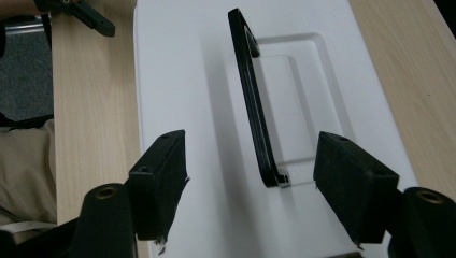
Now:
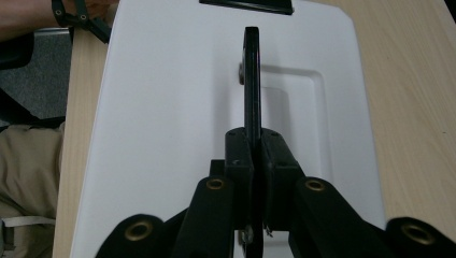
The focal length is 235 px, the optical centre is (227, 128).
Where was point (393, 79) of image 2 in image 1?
[379, 48]
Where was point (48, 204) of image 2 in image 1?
[42, 208]
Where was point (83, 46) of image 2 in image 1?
[64, 35]
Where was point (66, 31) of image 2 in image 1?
[31, 29]
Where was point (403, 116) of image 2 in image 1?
[392, 83]
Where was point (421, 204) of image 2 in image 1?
[415, 163]
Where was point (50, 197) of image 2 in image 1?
[42, 199]
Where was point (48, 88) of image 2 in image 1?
[17, 92]
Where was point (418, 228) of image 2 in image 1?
on the gripper
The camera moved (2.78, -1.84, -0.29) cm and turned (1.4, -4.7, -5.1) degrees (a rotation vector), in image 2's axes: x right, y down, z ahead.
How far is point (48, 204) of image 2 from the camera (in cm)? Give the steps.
Match in image 1: (42, 208)
Lens distortion: small
Without the rotation = (42, 208) rotated by (-1.4, 4.7, 5.1) degrees = (64, 194)
Disparity in x = 64 - 48 = 16 px
Pixels from centre = 64 - 227 = -163 px
Depth = (focal length × move right - pixels from centre × move ahead) / disparity = (235 × 2.78 - (-163) × (-0.29)) / 16 = (653.3 - 47.27) / 16 = 606.03 / 16 = 37.9 cm
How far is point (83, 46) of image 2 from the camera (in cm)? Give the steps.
Match in image 1: (64, 35)
Lens distortion: small
Without the rotation = (64, 35) rotated by (-1.4, 4.7, 5.1) degrees = (100, 34)
Disparity in x = 100 - 83 = 17 px
Pixels from centre = 100 - 227 = -127 px
Depth = (focal length × move right - pixels from centre × move ahead) / disparity = (235 × 2.78 - (-127) × (-0.29)) / 17 = (653.3 - 36.83) / 17 = 616.47 / 17 = 36.3 cm
